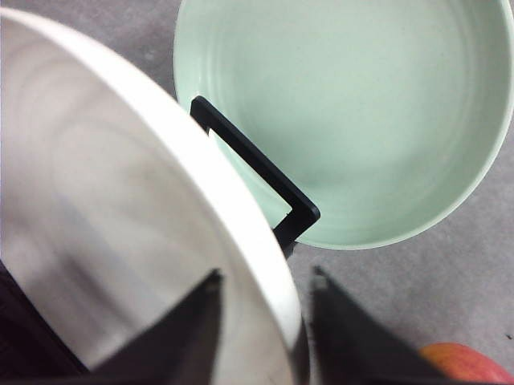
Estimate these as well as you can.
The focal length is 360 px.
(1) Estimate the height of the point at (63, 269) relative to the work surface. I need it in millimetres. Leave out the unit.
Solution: 33
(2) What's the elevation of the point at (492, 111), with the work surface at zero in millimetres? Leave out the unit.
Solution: 152
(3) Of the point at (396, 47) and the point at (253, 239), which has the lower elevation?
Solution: point at (396, 47)
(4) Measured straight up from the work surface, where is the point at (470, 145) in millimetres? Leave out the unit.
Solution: 134
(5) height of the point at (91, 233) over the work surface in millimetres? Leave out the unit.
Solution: 70
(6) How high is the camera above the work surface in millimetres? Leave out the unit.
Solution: 274
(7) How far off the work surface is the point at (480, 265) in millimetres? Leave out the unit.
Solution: 0
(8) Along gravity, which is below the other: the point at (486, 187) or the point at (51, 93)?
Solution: point at (486, 187)
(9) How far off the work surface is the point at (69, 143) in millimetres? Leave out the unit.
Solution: 113
